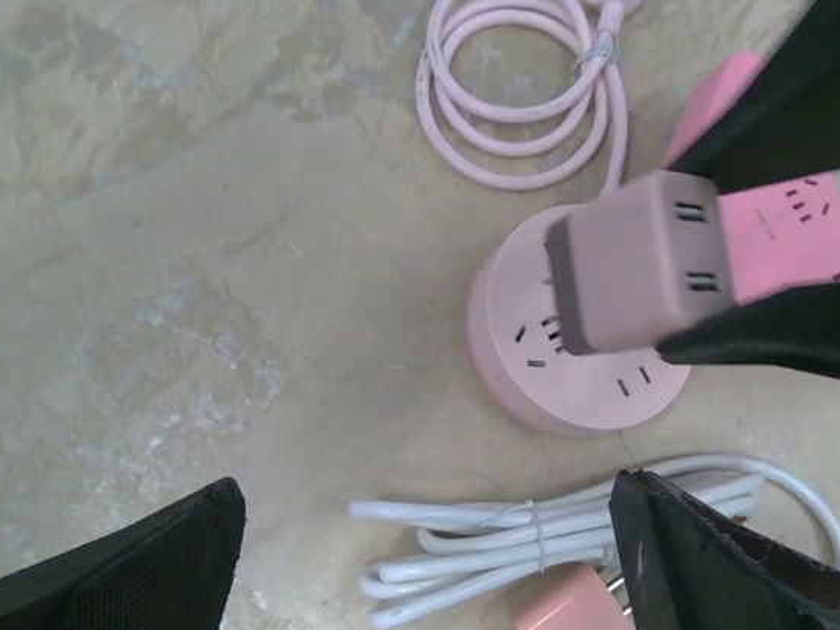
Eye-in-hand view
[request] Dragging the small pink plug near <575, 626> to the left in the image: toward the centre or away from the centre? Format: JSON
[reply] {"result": "toward the centre"}
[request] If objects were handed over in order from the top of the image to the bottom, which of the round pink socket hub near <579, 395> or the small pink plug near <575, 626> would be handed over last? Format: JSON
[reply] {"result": "the small pink plug"}
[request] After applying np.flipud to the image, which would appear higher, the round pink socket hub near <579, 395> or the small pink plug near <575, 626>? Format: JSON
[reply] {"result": "the small pink plug"}
